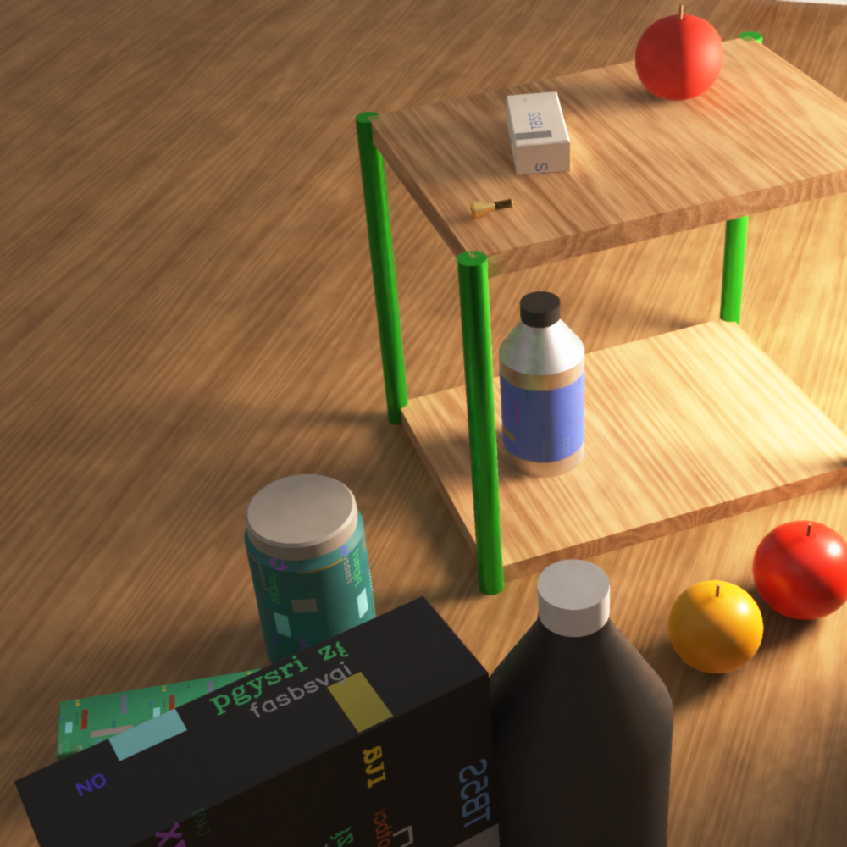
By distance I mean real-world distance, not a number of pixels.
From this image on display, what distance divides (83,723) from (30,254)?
71.0 centimetres

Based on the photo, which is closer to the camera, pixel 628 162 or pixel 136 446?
pixel 628 162

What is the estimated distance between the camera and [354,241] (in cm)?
144.5

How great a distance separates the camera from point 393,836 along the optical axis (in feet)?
1.979

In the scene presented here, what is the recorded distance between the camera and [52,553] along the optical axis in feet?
3.582

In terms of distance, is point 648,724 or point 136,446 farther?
point 136,446

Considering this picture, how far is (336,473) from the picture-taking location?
1145mm

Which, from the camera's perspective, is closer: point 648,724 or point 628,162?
point 648,724

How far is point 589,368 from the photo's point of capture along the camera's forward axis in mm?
1207

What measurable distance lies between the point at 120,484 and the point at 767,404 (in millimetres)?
538

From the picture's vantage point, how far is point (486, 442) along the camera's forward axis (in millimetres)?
934

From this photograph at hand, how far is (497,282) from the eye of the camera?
1.361 m

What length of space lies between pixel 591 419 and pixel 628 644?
1.814 ft

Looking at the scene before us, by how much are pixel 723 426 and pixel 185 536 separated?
440 mm

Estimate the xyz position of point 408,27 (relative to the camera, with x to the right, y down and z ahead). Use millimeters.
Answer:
(-20, -538, 1896)

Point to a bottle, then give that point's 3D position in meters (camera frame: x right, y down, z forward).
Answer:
[542,390], at (0.089, -0.024, 1.044)

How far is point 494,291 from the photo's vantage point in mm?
1348

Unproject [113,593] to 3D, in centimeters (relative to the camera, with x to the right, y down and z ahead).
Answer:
(-23.3, 12.8, 105.1)
